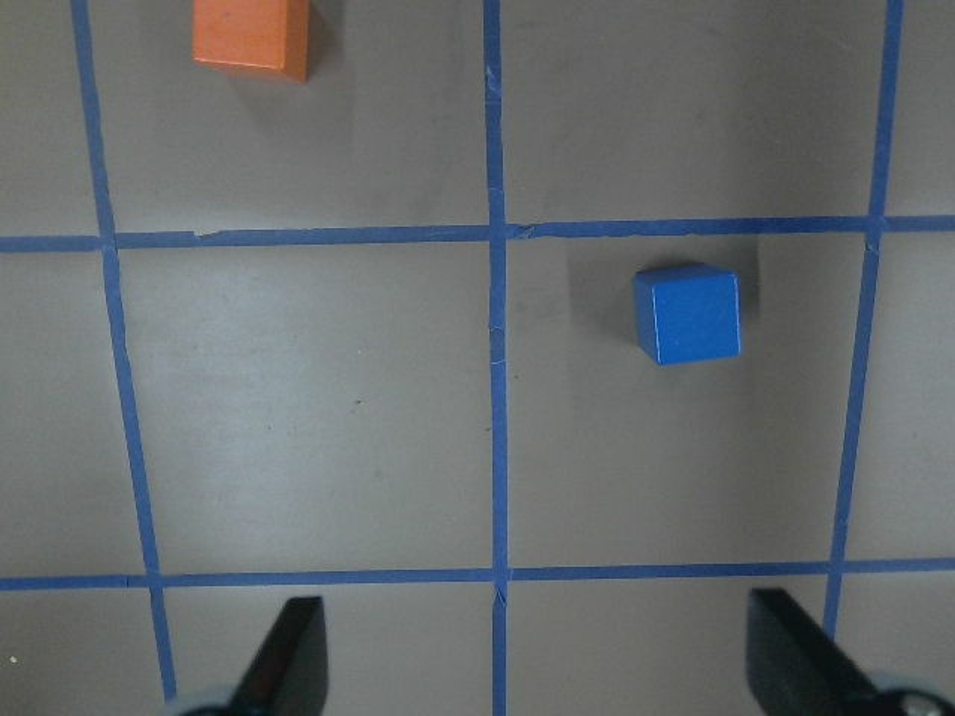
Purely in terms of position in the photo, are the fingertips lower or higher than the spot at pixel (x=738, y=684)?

higher

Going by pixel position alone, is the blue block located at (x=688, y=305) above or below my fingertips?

above

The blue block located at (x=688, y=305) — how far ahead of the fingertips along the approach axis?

around 9.6 in

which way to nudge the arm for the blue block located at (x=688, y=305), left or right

right

